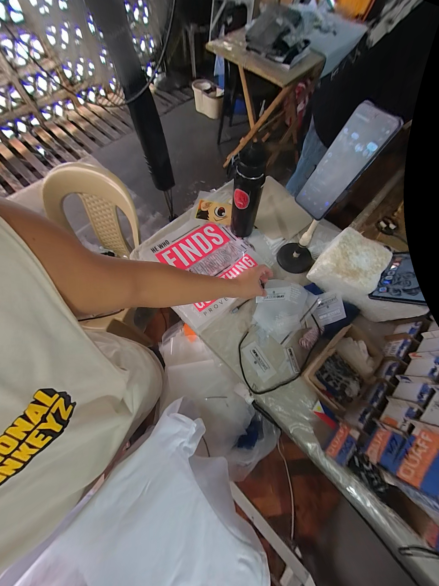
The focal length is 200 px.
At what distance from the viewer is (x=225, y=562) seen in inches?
11.14

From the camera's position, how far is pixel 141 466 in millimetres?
336

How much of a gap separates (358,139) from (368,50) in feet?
2.750

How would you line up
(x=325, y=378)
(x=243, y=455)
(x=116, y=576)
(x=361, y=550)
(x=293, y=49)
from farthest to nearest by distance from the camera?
(x=293, y=49)
(x=361, y=550)
(x=243, y=455)
(x=325, y=378)
(x=116, y=576)

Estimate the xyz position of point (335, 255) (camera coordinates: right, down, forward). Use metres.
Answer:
(0.302, -0.098, 0.507)

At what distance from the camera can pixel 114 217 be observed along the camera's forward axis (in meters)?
0.824

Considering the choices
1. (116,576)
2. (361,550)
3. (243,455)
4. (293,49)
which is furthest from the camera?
(293,49)

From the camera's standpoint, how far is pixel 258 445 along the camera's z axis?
602 mm

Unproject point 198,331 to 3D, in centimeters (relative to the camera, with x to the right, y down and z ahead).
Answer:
(-5.9, 10.7, 54.3)

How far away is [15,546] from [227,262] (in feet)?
2.064

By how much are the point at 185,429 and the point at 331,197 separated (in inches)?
20.47

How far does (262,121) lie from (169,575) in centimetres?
211.3

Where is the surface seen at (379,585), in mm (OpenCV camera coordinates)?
(556, 1017, 679)

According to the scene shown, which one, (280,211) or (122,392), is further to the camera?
(280,211)

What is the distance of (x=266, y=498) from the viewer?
1.007 metres

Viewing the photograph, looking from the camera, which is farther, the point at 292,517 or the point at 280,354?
the point at 292,517

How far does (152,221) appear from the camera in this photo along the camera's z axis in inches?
68.14

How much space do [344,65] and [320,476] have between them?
6.140 ft

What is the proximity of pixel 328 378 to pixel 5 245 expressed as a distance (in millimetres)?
600

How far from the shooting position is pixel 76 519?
1.046ft

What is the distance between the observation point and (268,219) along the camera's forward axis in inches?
27.54

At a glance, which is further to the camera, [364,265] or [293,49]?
[293,49]

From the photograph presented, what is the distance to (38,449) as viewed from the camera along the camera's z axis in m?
0.175
